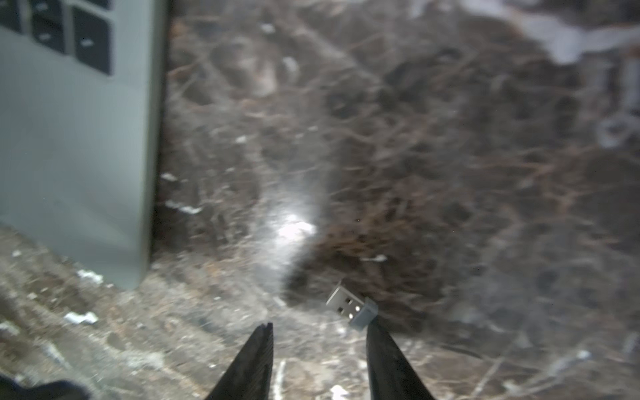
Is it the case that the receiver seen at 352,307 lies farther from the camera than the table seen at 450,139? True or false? True.
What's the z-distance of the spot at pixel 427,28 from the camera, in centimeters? 6.3 centimeters.
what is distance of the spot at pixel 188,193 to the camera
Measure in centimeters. 10.0 centimeters.
